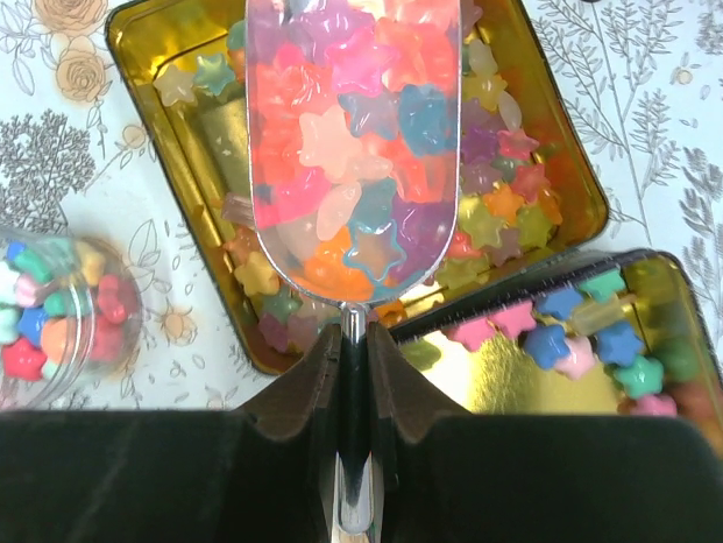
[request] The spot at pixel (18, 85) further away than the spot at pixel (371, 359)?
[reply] Yes.
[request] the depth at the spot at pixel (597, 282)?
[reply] 22.9 cm.
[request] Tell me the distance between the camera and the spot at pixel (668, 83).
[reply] 24.9 cm.
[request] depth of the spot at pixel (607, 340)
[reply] 23.0 cm.
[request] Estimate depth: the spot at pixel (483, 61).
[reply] 23.1 cm.
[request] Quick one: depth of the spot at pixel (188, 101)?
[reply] 23.8 cm.
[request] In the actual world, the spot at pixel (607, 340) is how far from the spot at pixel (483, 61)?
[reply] 15.4 cm.
